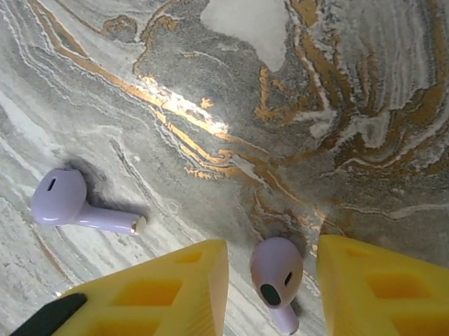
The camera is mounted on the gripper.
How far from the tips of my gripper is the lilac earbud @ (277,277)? 1.2 centimeters
